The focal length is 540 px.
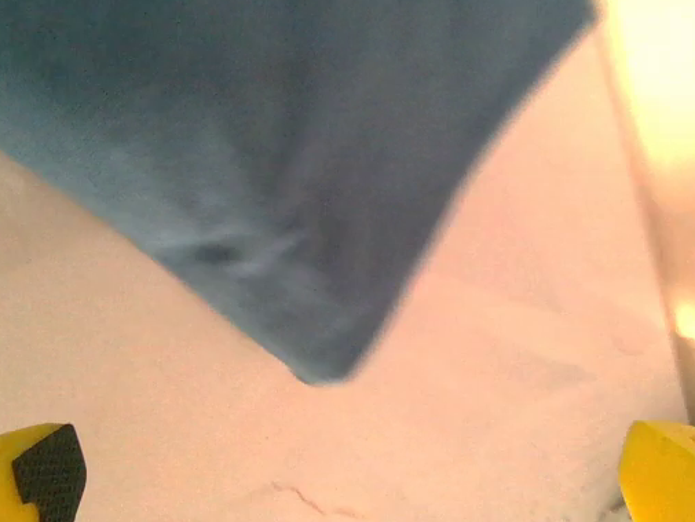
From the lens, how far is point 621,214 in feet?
1.198

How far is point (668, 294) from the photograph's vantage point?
17.66 inches

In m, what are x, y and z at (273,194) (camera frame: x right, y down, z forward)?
(-0.021, -0.019, 0.154)

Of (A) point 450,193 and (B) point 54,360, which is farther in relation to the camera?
(A) point 450,193

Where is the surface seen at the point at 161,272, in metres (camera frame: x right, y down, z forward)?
(-0.061, 0.004, 0.178)

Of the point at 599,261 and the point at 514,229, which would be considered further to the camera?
the point at 599,261

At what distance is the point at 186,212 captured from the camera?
0.500 ft

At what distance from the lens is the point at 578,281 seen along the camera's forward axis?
0.352 m

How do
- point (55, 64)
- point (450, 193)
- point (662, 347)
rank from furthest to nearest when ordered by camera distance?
1. point (662, 347)
2. point (450, 193)
3. point (55, 64)

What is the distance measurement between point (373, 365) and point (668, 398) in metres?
0.401

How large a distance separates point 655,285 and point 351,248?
351 mm

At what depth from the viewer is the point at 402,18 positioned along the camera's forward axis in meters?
0.185

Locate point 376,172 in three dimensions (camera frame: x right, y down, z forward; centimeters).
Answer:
(1.0, -3.1, 18.8)

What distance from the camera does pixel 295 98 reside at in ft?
0.506

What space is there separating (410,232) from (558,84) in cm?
14.6

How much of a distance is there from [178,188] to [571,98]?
237 mm

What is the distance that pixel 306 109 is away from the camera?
0.519 ft

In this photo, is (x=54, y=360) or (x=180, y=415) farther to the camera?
(x=180, y=415)

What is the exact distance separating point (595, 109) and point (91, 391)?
0.975 ft

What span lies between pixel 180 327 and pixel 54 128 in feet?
0.270

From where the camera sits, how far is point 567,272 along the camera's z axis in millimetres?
341

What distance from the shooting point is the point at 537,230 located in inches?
12.10

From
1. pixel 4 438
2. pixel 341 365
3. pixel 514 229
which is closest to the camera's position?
pixel 4 438
